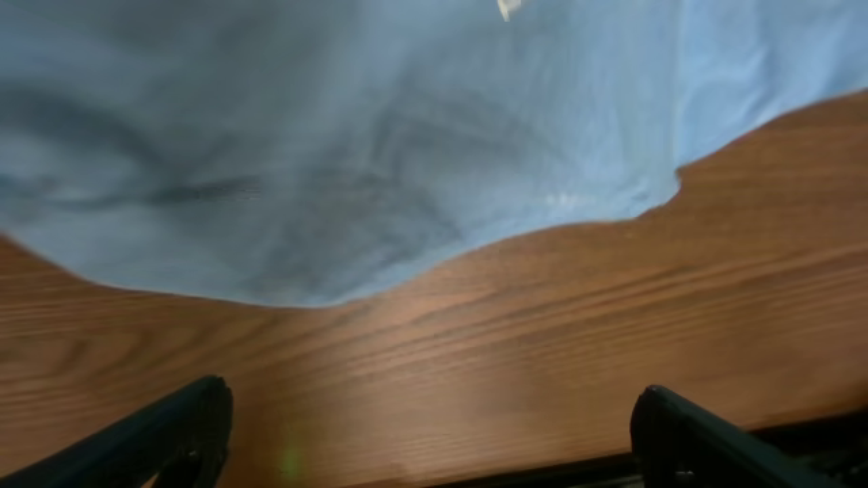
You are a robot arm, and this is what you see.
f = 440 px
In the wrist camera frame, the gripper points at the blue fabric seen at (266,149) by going up.
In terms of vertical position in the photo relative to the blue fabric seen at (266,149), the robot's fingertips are further down.
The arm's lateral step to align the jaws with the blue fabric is 2.6 in left.
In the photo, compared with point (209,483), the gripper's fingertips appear higher.
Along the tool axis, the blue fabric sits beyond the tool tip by 4.0 in.
